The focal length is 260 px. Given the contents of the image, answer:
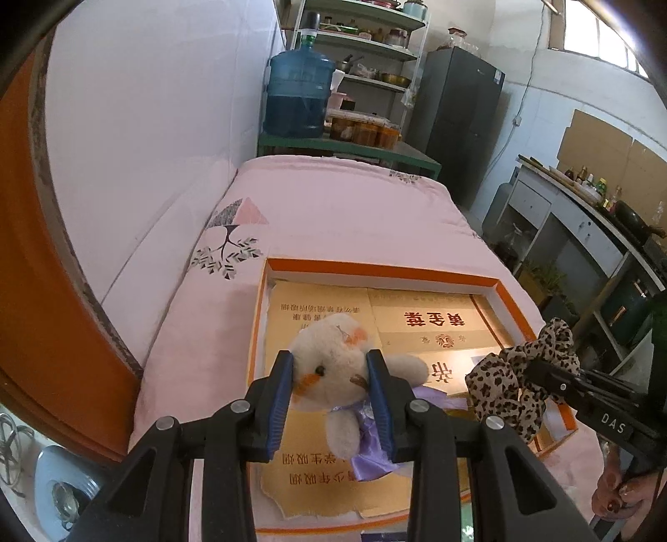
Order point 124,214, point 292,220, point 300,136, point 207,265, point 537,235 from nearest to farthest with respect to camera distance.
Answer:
point 124,214
point 207,265
point 292,220
point 300,136
point 537,235

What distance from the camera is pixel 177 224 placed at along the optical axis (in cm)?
25.6

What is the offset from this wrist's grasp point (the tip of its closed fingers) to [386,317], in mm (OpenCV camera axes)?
(55, -8, 118)

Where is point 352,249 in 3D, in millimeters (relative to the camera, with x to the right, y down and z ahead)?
(29, -54, 333)

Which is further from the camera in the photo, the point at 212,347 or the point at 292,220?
the point at 292,220

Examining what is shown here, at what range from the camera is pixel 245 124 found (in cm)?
55.0

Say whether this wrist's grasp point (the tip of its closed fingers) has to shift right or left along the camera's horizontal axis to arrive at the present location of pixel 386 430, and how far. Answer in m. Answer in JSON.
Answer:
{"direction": "right", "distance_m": 0.017}

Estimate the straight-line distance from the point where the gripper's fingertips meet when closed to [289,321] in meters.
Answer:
0.104

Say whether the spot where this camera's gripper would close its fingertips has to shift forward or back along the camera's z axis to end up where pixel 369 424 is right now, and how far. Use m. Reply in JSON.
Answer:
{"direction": "back", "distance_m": 0.026}

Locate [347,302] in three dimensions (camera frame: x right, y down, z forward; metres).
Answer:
(0.017, 0.011, 0.256)

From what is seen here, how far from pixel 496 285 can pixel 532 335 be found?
0.090 metres

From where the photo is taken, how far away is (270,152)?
0.911 metres

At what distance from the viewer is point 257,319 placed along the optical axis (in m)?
0.188

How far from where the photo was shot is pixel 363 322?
0.788 feet

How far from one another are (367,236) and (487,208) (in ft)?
7.240

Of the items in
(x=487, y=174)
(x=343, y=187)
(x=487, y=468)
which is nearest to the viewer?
(x=487, y=468)

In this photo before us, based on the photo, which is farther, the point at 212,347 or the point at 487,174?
the point at 487,174

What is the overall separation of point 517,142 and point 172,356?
2477 millimetres

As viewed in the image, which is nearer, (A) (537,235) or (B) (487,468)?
(B) (487,468)

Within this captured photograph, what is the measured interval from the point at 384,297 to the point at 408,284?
0.110 ft

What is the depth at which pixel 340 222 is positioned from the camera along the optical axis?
38.0cm

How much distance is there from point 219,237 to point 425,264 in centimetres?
28.5

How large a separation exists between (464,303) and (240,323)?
0.845ft

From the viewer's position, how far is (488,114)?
1468mm

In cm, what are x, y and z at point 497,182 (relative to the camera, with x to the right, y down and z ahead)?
(148.7, -96.3, 178.3)

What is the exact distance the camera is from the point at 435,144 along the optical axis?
1692 millimetres

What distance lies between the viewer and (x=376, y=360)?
104 mm
